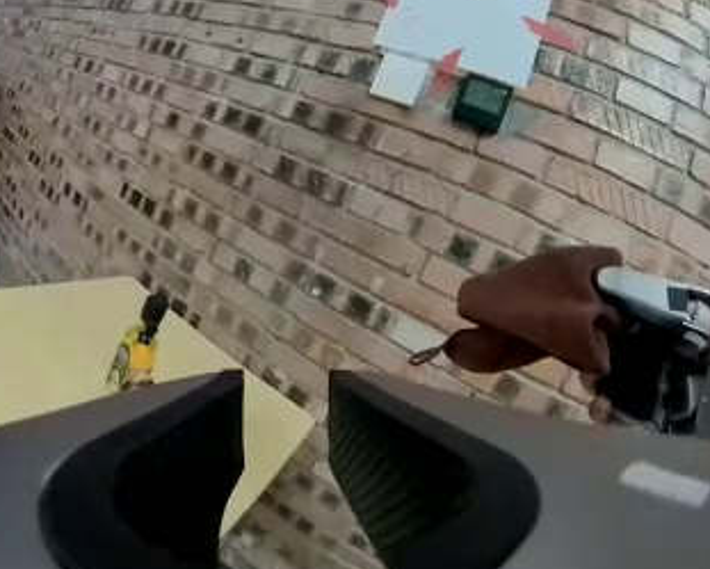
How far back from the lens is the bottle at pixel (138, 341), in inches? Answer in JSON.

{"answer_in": 16.2}

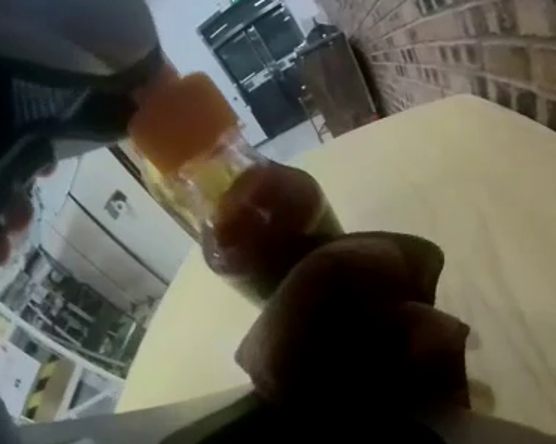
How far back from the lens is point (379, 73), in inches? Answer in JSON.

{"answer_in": 49.4}

